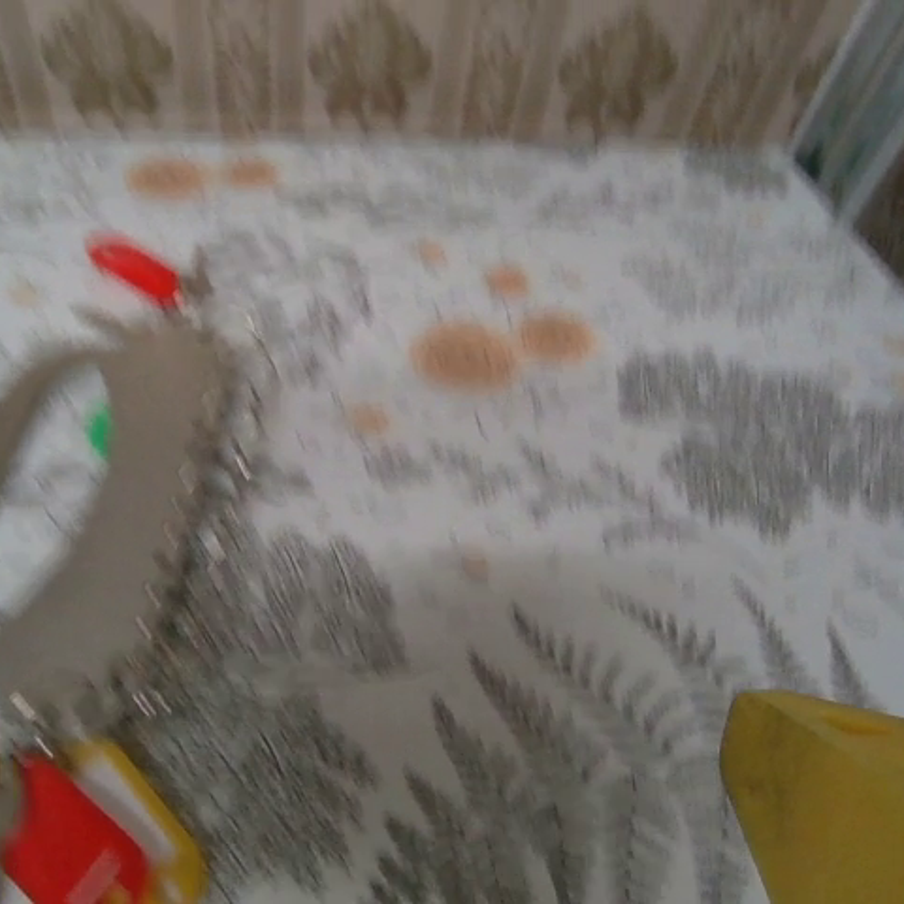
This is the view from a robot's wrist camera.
Would cropping away the right half of this picture keep the red tag at pixel (70, 855) in view?
Yes
If this photo were printed and then turned round through a half circle, which side would the red-tagged key at pixel (112, 253) be on, right or left?
Right
